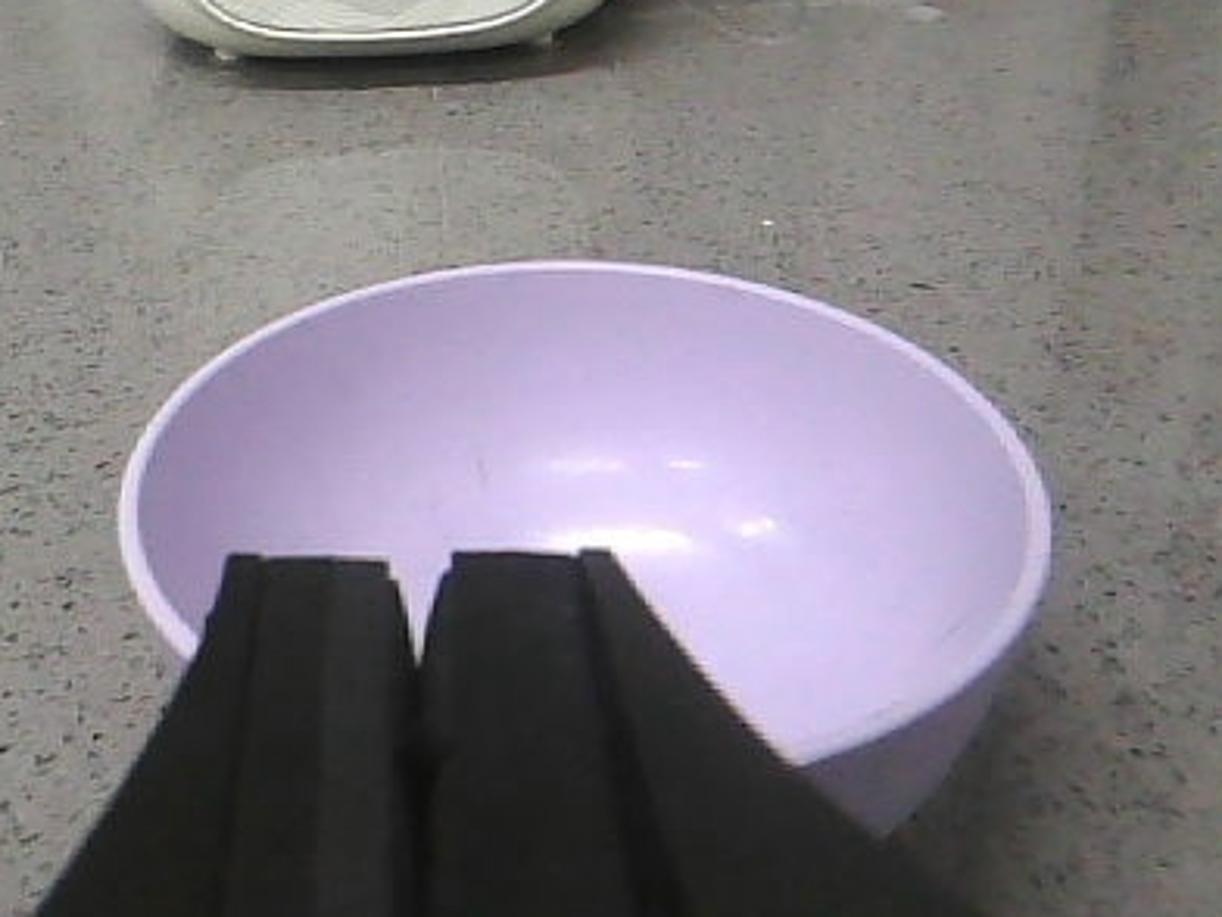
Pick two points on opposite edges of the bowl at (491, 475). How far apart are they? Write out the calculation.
Real size ≈ 13.2 cm
Opposite edges: (171, 395), (1032, 612)
Apparent size = √((1032 − 171)² + (612 − 395)²) = 888 px
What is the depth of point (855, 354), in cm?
26.3
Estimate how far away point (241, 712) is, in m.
0.091
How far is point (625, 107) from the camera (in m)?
0.536
